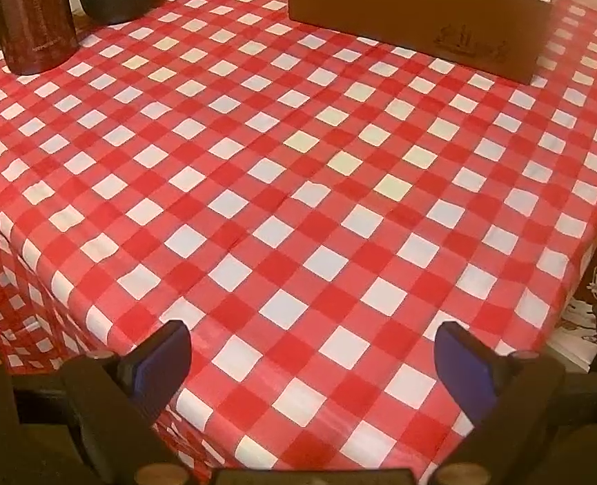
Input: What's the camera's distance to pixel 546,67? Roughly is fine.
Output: 0.60 meters.
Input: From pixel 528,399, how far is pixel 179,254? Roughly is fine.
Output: 0.37 meters.
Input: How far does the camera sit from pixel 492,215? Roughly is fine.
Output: 0.45 meters.
